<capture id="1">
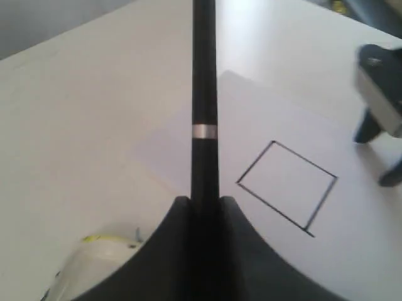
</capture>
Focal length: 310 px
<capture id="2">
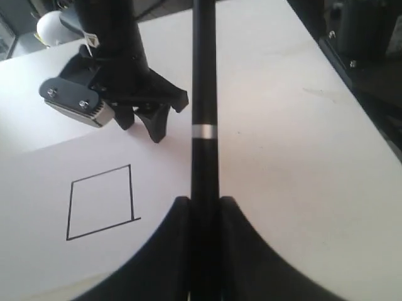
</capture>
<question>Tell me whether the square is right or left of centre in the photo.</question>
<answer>left</answer>
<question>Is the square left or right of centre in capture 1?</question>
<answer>right</answer>
